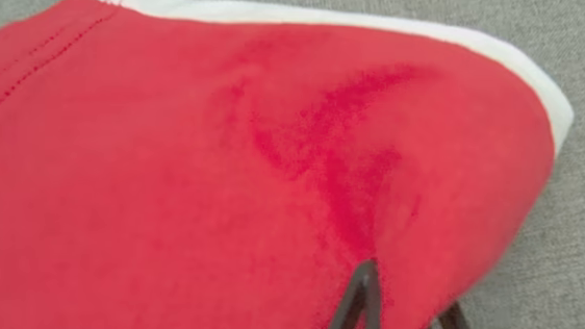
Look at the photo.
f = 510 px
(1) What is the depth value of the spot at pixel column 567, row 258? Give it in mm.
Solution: About 122 mm
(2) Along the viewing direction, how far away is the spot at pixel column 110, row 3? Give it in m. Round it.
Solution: About 0.21 m
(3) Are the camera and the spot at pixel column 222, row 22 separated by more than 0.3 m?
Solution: No
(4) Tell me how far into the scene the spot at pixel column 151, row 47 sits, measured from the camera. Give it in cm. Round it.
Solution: About 19 cm
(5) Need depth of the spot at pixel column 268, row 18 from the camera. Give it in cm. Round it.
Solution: About 18 cm
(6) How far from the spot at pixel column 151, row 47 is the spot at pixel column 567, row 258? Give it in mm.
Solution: About 150 mm
